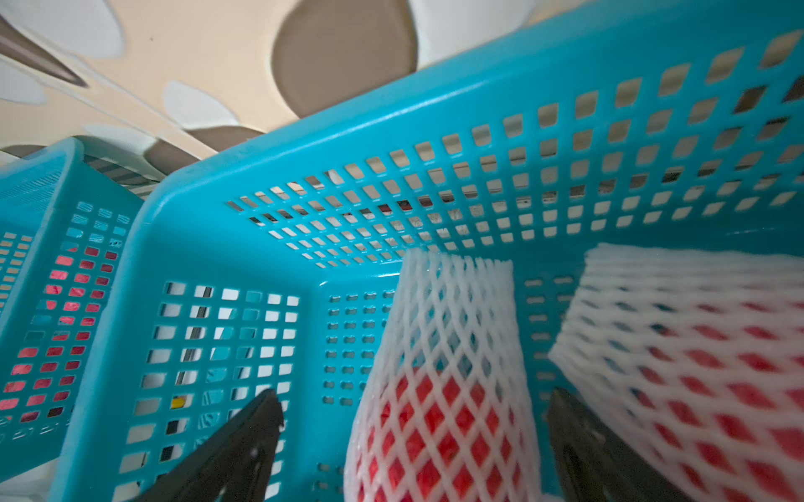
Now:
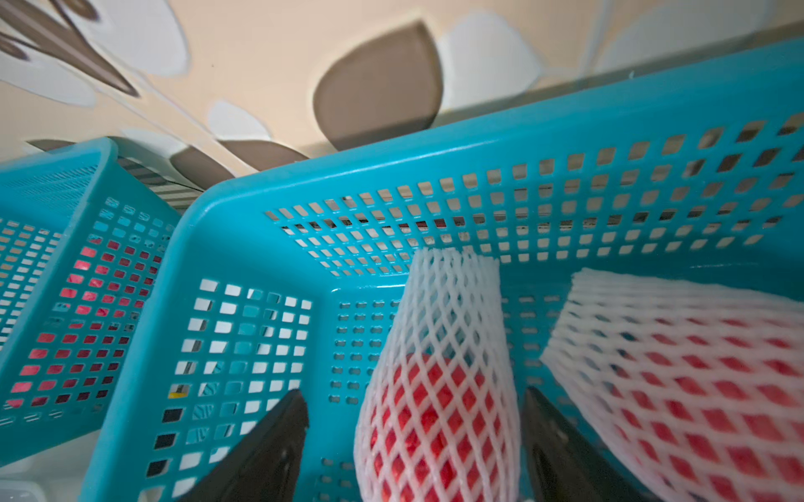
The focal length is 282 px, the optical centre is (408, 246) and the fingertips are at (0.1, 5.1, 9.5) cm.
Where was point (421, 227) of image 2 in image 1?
[404, 208]
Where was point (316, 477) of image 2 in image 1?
[312, 483]
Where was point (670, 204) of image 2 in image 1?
[713, 155]
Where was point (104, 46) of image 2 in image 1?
[30, 28]
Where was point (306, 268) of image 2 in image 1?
[287, 261]
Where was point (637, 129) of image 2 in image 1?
[670, 50]
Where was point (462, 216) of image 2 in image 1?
[449, 190]
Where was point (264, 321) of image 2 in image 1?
[244, 322]
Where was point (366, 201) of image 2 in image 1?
[334, 179]
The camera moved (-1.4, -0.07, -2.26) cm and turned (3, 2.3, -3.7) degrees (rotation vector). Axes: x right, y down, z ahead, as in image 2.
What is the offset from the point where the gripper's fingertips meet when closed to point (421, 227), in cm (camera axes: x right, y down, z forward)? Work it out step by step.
Same point in image 1: (404, 208)
Lens distortion: small
Corrected for the turn = (404, 208) rotated by (-3, -2.3, 3.7) degrees = (395, 222)
Disparity in x = 395 - 421 = -26 px
Pixels from centre = 395 - 408 = -13 px
Depth = (focal length * move right - pixels from centre * move ahead) / disparity = (282 * (-1.4) - (-13) * (-2.26)) / (-26) = (-394.8 - 29.38) / (-26) = -424.18 / (-26) = 16.3 cm
Right of the camera = (x - centre x) * depth / focal length = (421 - 408) * 16.3 / 282 = 0.8 cm
Down from the camera = (y - centre y) * depth / focal length = (227 - 246) * 16.3 / 282 = -1.1 cm
Offset = (right, down, depth) - fingertips = (0.8, -1.1, 16.3) - (0.1, 5.1, 9.5) = (0.7, -6.2, 6.8) cm
Between the fingers? no
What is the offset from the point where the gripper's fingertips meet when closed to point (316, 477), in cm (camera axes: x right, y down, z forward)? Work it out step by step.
Same point in image 1: (312, 483)
Lens distortion: small
Corrected for the turn = (312, 483) rotated by (-3, -2.3, 3.7) degrees = (278, 506)
Disparity in x = 278 - 316 = -38 px
Pixels from centre = 278 - 408 = -130 px
Depth = (focal length * move right - pixels from centre * move ahead) / disparity = (282 * (-1.4) - (-130) * (-2.26)) / (-38) = (-394.8 - 293.8) / (-38) = -688.6 / (-38) = 18.1 cm
Right of the camera: about -5.9 cm
Down from the camera: about 13.9 cm
Offset = (right, down, depth) - fingertips = (-5.9, 13.9, 18.1) - (0.1, 5.1, 9.5) = (-6.0, 8.8, 8.6) cm
Between the fingers? no
